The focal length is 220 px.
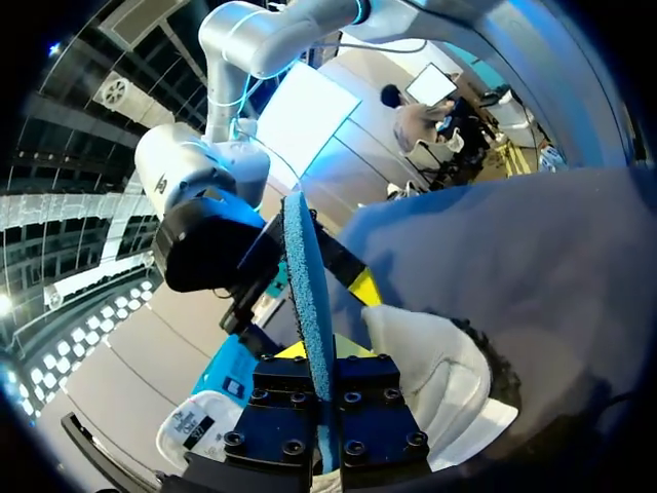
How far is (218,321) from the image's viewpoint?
232.3 cm

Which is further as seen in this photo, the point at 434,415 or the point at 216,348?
the point at 216,348

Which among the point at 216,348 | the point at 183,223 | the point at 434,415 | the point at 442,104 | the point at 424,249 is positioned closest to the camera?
the point at 434,415

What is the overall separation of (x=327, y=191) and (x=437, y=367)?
6.979ft

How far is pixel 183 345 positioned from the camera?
1.853 m

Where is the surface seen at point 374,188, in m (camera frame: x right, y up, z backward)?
(0.462, 0.616, -2.026)

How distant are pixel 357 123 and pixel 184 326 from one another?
110.39 inches

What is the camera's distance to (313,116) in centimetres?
152.5

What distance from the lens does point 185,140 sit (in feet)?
0.646

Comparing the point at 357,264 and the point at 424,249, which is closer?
the point at 357,264

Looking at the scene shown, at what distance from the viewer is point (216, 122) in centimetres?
43.3

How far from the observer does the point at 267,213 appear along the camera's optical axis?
2.230 m

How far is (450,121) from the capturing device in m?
1.469

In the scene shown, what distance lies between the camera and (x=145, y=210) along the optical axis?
13.458 ft

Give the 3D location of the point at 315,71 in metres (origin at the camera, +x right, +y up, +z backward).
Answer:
(-0.088, 1.415, -1.270)

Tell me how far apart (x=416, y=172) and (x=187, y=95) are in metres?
4.945

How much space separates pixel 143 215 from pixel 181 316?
419.9cm

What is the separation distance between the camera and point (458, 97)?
4.956 feet

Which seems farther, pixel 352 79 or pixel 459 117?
pixel 352 79

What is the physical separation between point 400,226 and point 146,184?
464 mm

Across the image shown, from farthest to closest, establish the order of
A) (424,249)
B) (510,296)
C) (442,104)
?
(442,104)
(424,249)
(510,296)

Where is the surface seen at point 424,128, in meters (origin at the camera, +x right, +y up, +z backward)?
(0.833, 1.047, -1.505)

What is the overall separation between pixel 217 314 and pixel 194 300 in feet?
1.120
